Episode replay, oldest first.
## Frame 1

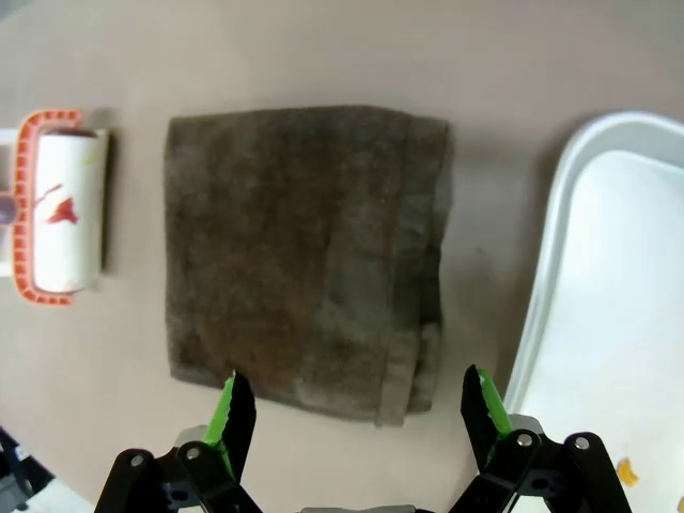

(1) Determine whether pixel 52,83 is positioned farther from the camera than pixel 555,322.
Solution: yes
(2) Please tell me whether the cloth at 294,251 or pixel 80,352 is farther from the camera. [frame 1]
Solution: pixel 80,352
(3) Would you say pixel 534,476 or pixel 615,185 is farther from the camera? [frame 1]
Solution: pixel 615,185
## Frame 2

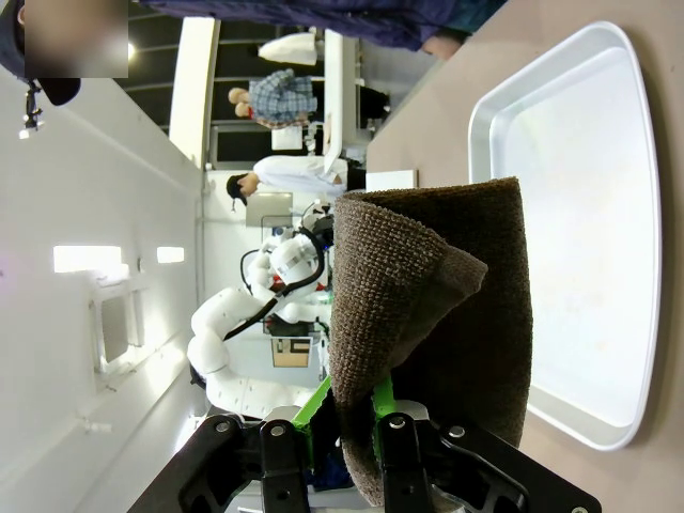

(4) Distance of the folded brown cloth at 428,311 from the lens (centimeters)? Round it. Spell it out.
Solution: twelve centimetres
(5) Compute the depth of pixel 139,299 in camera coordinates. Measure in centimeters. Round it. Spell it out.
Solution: three hundred forty centimetres
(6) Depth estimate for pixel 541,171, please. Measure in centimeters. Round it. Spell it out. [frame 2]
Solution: thirty-seven centimetres
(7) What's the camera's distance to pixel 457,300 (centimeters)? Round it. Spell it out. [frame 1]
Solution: nineteen centimetres
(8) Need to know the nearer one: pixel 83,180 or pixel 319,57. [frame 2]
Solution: pixel 83,180
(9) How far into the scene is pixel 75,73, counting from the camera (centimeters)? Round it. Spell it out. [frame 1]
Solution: twenty-four centimetres
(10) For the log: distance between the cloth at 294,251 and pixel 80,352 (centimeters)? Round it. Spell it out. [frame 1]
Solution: twenty-four centimetres
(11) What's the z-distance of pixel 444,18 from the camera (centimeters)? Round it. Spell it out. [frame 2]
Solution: fifty-eight centimetres
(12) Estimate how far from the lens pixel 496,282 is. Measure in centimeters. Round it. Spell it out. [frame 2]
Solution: thirteen centimetres
